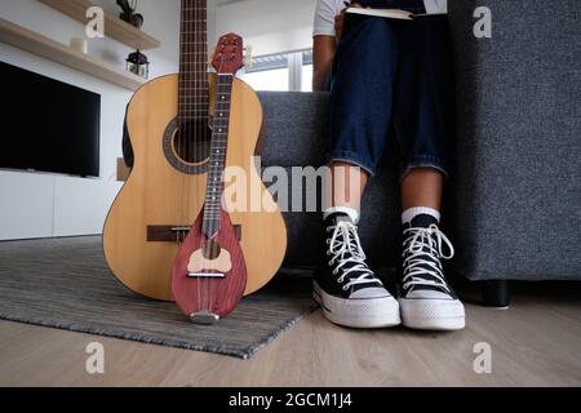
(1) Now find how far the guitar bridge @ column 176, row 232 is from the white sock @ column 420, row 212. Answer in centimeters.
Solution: 51.2 cm
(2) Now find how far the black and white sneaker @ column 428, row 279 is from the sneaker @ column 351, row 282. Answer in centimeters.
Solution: 14.2 cm
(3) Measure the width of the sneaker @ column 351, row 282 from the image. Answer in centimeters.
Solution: 11.6 cm
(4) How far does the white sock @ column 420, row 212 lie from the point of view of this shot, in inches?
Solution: 35.7 in
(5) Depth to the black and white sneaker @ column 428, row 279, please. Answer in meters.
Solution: 0.806 m
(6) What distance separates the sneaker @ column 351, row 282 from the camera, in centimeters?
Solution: 79.9 cm
